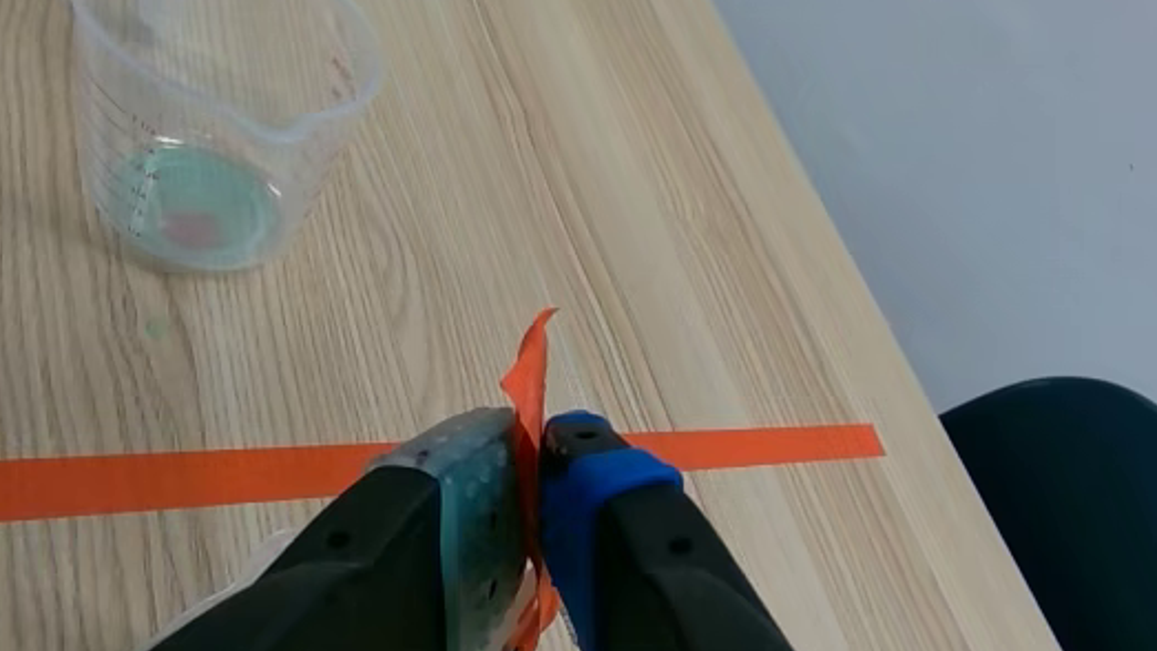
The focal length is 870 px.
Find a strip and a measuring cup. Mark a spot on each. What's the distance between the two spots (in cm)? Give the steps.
Strip: at (25, 488), depth ≈ 24.1 cm
Measuring cup: at (228, 60), depth ≈ 32.3 cm
Difference across the image ≈ 15.6 cm
Depth difference = 32.3 - 24.1 = 8.2 cm
Straight-line distance = √(difference across the image² + depth difference²) = √(15.6² + 8.2²) = 17.6 cm
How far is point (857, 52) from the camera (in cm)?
85.3
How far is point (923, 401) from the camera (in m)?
0.51
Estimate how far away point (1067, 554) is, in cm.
48.1
